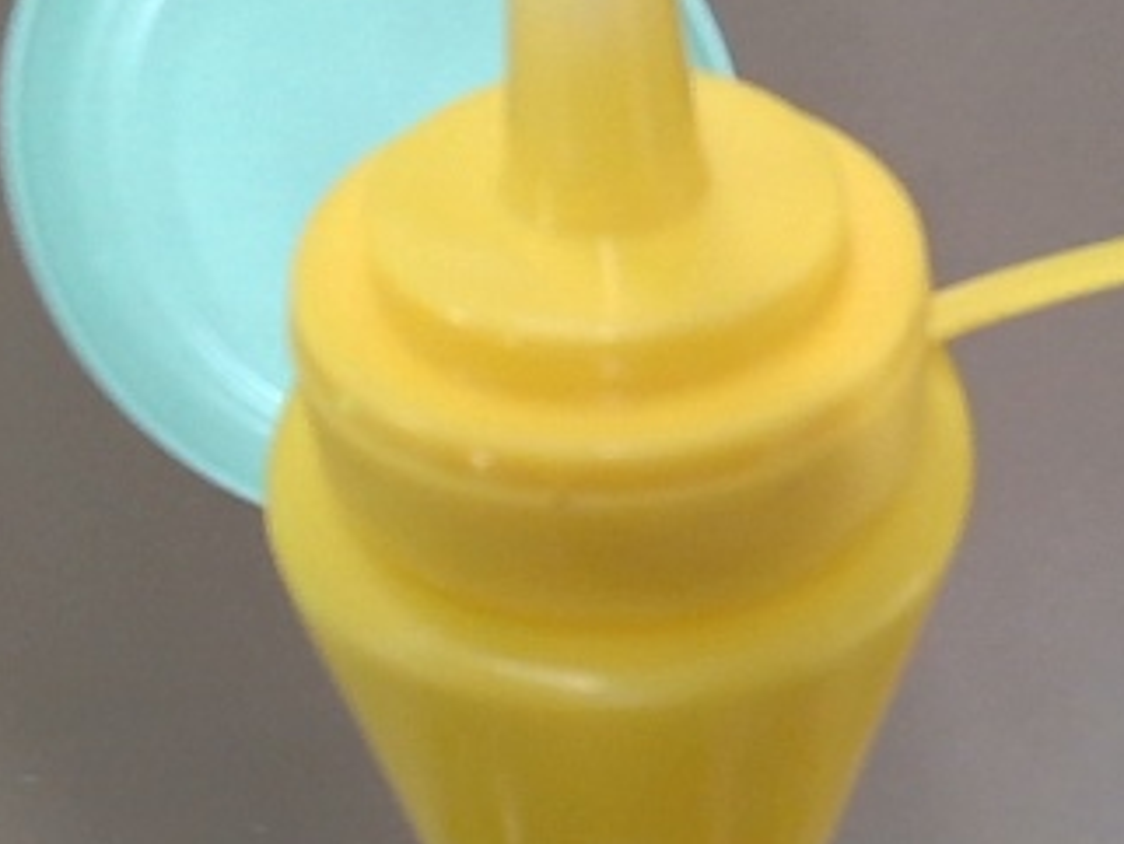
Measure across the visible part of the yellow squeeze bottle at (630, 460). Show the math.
Real size: about 4.0 cm
Endpoints: (296, 348), (943, 566)
Size in the image = sqrt((943 - 296)^2 + (566 - 348)^2) = 683 px
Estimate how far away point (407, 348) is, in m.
0.070
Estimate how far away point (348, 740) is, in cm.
44.9
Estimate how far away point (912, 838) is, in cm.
44.9
